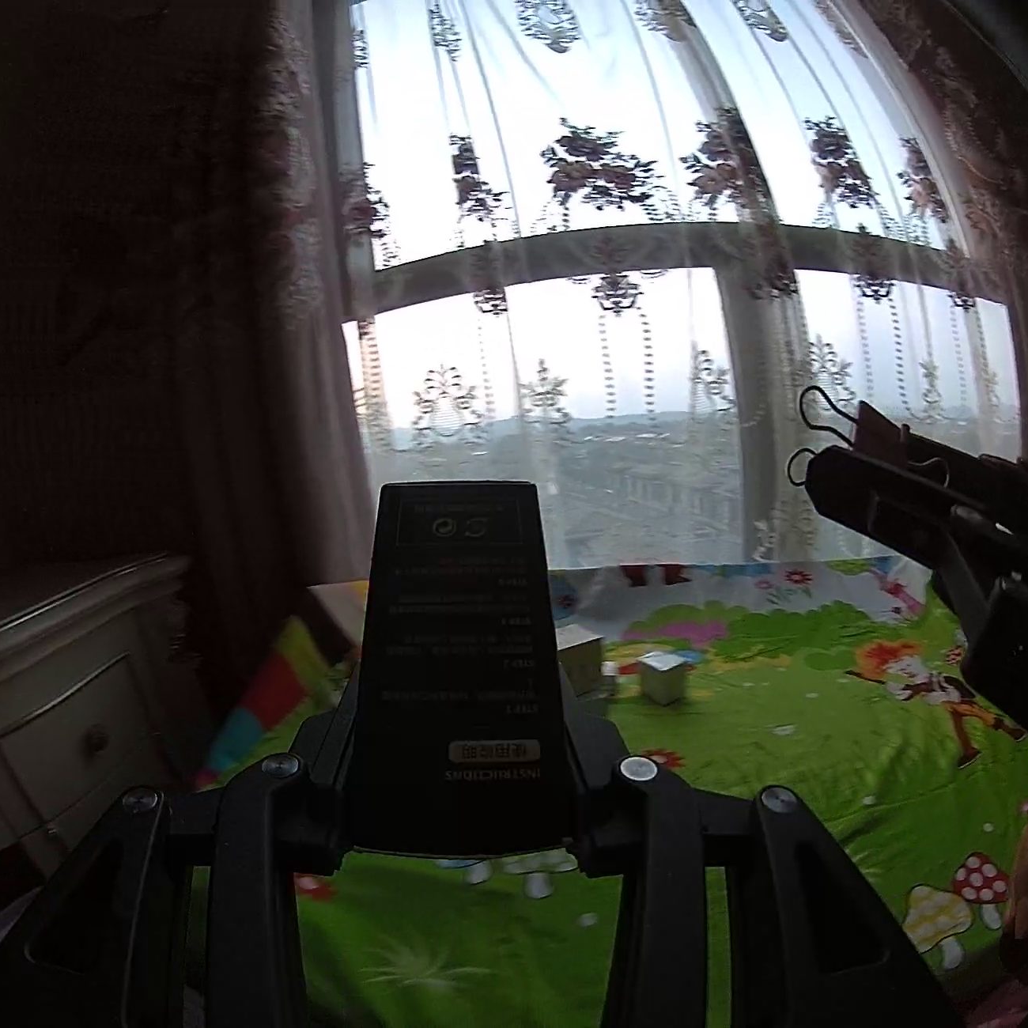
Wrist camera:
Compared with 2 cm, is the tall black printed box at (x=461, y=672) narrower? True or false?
false
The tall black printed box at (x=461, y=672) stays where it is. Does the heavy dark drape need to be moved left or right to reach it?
right
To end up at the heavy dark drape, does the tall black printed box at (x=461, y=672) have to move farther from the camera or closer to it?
farther
